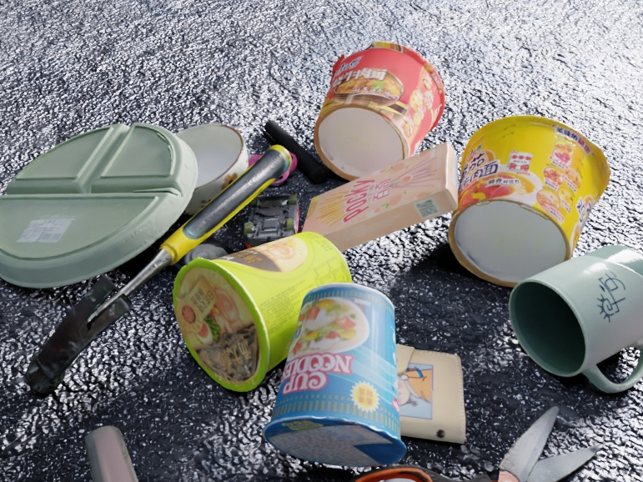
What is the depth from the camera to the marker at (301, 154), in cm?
90.2
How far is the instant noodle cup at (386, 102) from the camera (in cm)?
85.6
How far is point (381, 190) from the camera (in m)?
0.727
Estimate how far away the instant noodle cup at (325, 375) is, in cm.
55.0
